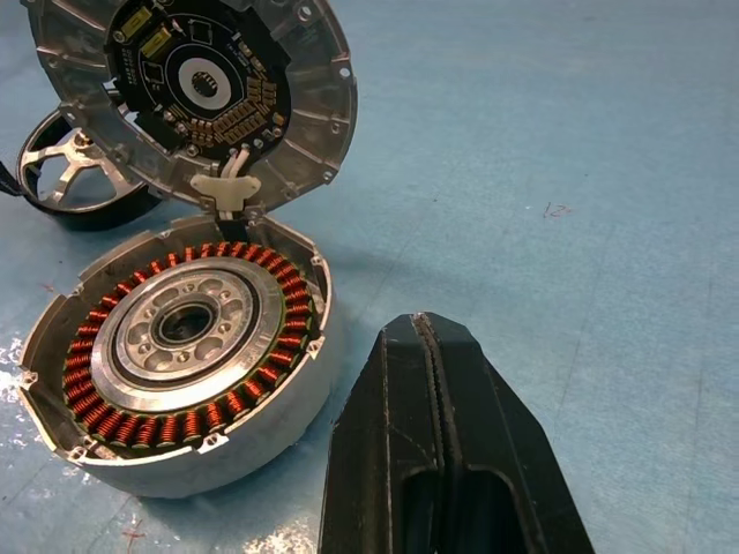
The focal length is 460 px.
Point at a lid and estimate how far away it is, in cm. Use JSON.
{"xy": [234, 120], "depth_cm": 15.3}
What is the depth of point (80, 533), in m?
0.140
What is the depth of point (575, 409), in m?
0.145
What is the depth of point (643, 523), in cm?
12.1
